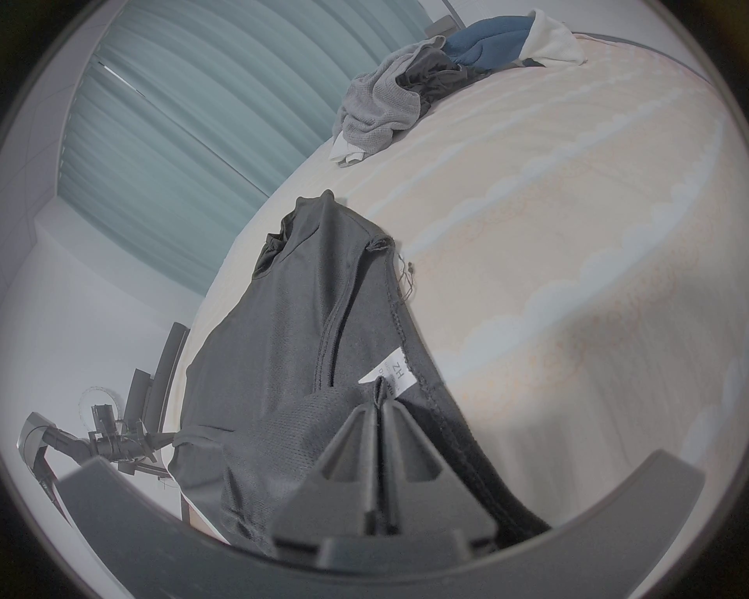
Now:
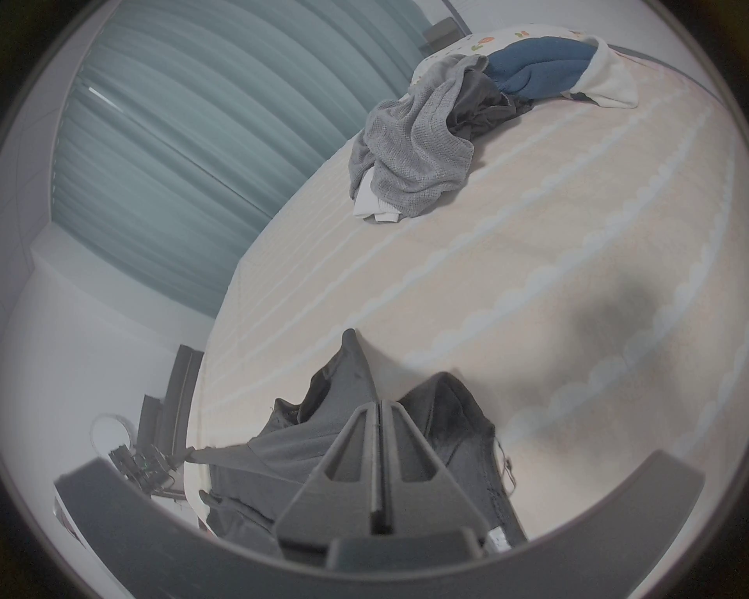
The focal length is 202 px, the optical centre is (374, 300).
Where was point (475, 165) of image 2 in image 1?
[427, 114]
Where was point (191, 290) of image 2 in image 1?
[188, 268]
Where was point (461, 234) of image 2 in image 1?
[401, 150]
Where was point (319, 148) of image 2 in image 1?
[319, 132]
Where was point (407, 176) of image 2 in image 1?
[366, 119]
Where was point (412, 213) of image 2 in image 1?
[372, 150]
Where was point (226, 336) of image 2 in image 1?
[215, 293]
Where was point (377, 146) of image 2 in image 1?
[349, 104]
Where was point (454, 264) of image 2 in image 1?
[390, 166]
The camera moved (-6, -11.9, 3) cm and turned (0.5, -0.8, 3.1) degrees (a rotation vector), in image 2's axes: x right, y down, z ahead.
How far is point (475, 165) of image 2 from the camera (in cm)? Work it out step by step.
Match in image 1: (427, 114)
Lens distortion: too large to triangulate
Depth by eye ≈ 21.5 cm
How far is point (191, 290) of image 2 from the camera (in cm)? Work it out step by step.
Match in image 1: (188, 268)
Lens distortion: too large to triangulate
Depth by eye ≈ 176.0 cm
